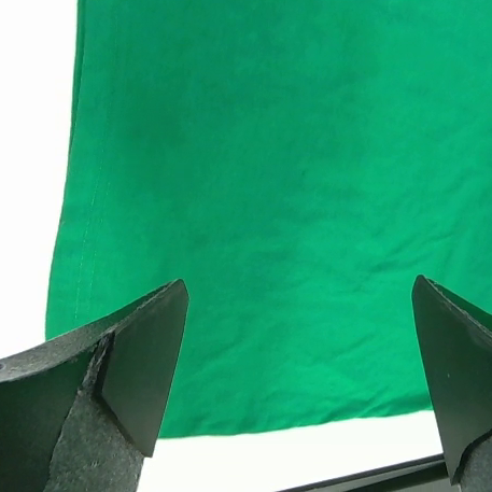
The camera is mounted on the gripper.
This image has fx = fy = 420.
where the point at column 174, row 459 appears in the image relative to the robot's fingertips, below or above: Below.
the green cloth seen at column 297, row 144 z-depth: 257 mm.
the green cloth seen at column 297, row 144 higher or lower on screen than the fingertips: Higher.
